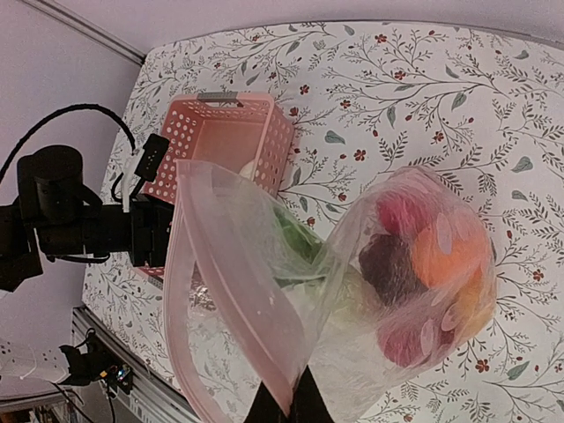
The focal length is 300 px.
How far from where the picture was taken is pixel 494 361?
0.266 metres

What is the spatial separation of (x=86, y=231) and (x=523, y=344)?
0.517m

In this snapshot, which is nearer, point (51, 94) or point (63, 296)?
point (51, 94)

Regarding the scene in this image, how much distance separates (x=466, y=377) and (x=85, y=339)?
31.19 inches

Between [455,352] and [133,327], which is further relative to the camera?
[133,327]

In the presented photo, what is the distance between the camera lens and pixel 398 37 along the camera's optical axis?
37.8cm

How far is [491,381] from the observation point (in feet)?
0.862

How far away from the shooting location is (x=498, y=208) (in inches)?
11.61

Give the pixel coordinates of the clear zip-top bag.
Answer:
[352, 292]

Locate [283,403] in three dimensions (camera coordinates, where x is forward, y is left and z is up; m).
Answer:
(0.065, 0.000, -0.049)

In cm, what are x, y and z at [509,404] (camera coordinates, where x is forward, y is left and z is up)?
(24.3, -28.0, -24.0)

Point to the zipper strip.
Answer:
(189,292)

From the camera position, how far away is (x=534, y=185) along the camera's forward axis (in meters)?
0.275

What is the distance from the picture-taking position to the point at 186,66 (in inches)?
22.91

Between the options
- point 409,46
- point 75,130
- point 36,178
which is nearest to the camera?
point 36,178

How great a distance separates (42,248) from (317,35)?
0.496 m

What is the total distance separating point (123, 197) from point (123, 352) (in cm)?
44.2

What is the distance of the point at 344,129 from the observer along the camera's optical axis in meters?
0.399

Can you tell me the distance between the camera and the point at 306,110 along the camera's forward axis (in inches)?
16.95
